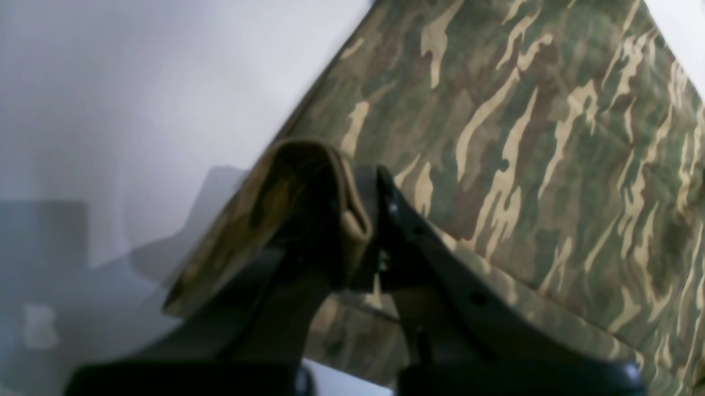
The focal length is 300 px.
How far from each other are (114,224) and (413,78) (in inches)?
6.85

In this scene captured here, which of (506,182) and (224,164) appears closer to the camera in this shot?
(224,164)

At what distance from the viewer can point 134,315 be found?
0.13 meters

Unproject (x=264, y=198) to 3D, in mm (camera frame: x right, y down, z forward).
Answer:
(-43, -1, 138)

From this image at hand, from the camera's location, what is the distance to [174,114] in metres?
0.14

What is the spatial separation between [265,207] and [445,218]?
0.11 m

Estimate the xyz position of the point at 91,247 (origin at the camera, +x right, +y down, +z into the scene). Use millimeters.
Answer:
(-112, 19, 124)

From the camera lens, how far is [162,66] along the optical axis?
13.8 centimetres

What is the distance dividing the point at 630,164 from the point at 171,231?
357mm

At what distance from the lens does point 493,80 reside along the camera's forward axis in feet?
0.69

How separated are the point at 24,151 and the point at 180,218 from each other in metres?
0.06

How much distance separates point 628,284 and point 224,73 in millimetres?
333

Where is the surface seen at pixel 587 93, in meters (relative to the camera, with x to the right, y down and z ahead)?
(0.195, -0.092, 0.253)

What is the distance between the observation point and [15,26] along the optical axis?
12.0cm

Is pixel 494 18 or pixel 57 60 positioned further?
pixel 494 18

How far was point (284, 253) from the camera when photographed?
2.96 inches

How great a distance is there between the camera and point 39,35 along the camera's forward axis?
4.83 inches

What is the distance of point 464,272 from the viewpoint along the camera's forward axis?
0.232ft

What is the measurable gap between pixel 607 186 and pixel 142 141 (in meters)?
0.33

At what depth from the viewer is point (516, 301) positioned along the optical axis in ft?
0.65

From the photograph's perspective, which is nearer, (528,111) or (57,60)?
(57,60)
